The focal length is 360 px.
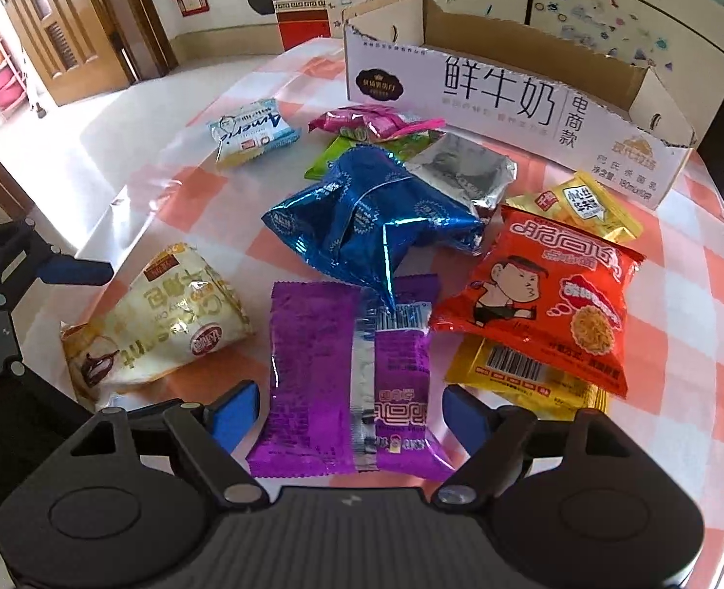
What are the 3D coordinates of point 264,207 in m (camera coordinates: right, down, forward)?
(-0.067, -0.060, 0.240)

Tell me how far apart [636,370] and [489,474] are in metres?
0.17

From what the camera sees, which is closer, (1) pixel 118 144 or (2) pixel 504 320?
(2) pixel 504 320

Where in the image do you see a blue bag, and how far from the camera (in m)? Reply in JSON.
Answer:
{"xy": [367, 216], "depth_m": 0.158}

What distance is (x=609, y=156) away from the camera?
0.21 meters

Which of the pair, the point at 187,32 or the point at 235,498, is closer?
the point at 235,498

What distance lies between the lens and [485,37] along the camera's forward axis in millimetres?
330

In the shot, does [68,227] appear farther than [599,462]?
Yes

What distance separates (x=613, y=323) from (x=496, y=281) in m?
0.06

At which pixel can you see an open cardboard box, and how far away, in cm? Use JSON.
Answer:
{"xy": [506, 98], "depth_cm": 22.0}

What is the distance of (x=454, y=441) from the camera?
0.16 metres

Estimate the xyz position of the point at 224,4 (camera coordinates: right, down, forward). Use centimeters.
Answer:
(-44.5, -97.3, 85.7)

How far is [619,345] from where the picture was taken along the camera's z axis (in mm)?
131

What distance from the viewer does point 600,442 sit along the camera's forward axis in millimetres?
71

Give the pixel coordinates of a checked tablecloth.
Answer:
[692, 283]

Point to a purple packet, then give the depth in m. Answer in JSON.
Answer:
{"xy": [321, 360], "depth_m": 0.150}

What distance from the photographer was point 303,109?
0.30 meters

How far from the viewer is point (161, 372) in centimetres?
16.8

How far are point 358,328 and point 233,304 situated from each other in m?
0.07

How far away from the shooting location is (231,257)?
22.2 centimetres

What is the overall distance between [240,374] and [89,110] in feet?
5.33
